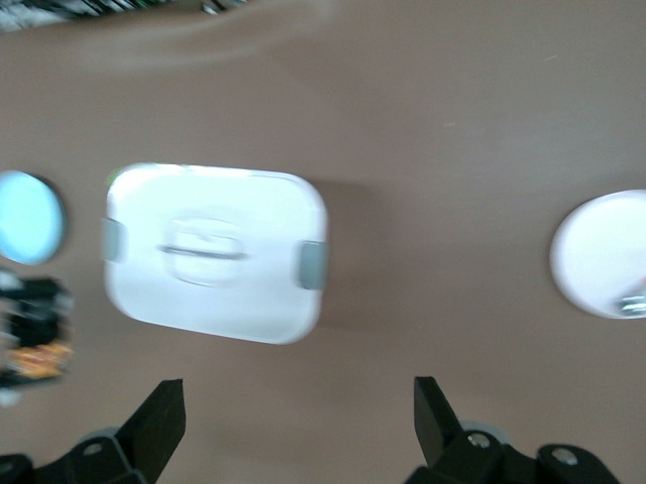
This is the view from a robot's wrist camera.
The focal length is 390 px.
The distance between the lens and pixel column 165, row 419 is 13.1 centimeters.
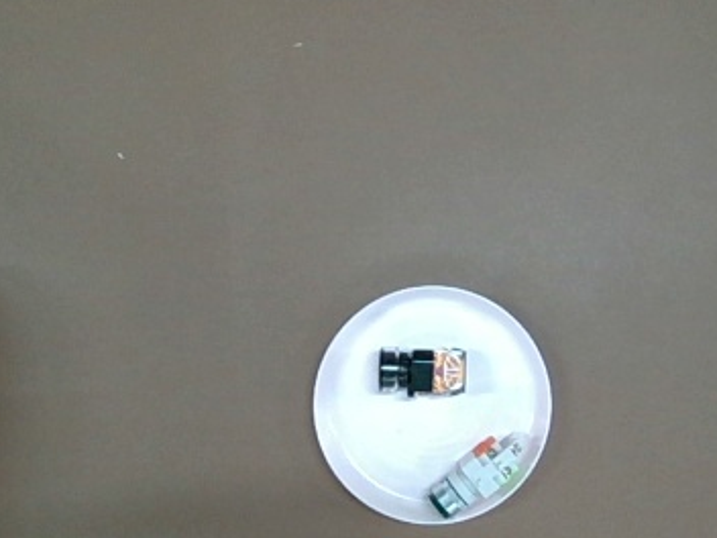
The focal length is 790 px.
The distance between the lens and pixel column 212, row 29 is 66.2 centimeters.
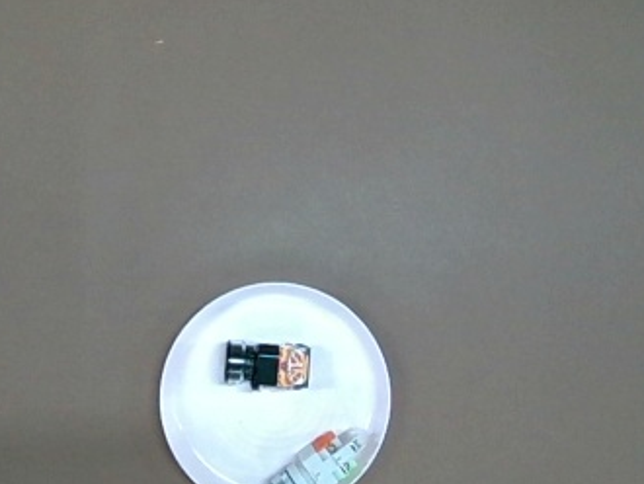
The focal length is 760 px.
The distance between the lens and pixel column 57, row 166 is 60.7 centimeters.
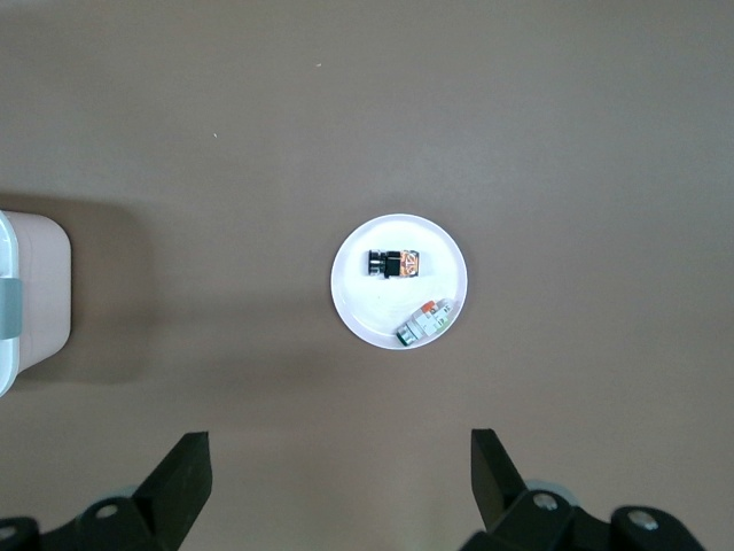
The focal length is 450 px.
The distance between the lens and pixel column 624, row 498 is 65.0 centimeters.
